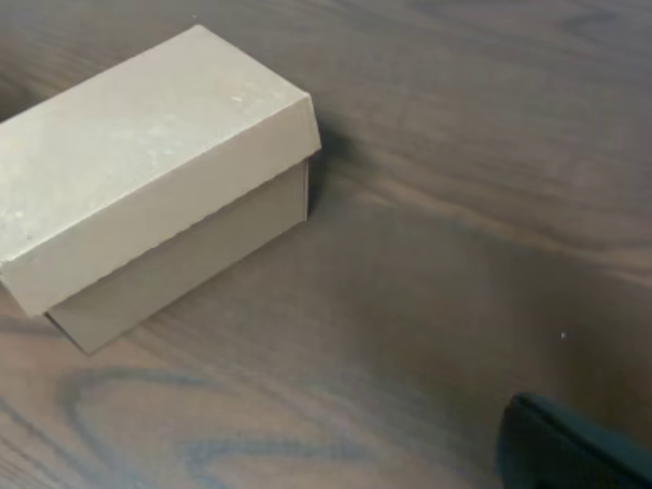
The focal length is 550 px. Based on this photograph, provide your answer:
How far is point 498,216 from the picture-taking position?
0.43 meters

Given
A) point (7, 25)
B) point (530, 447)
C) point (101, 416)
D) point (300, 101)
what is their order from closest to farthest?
point (530, 447) < point (300, 101) < point (101, 416) < point (7, 25)

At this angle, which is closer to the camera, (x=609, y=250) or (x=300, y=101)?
(x=300, y=101)

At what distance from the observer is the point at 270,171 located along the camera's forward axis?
326mm

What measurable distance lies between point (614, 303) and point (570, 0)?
32.2 centimetres

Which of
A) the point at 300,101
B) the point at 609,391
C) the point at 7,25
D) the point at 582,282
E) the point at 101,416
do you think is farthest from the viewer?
the point at 7,25

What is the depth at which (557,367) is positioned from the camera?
37.9 centimetres

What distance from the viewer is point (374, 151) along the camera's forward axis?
0.46m

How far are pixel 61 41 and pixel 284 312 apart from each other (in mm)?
378

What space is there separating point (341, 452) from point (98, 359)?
0.17 metres

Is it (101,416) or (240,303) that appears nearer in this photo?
(101,416)

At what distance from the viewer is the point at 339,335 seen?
38.0cm

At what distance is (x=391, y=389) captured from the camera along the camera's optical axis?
36.4 cm

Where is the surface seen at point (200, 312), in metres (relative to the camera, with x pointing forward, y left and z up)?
(0.382, 0.091, -0.049)

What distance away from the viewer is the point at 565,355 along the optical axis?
0.38 metres

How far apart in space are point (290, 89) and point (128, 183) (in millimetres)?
110

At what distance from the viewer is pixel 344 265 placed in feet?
1.34

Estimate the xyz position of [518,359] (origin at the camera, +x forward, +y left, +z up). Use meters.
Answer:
(0.380, -0.123, -0.075)

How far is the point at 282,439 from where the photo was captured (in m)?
0.34

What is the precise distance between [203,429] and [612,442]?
0.30 m

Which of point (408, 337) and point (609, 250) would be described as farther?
point (609, 250)

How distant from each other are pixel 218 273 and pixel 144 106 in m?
0.14

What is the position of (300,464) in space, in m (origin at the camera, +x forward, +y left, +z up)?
(0.337, 0.017, -0.135)
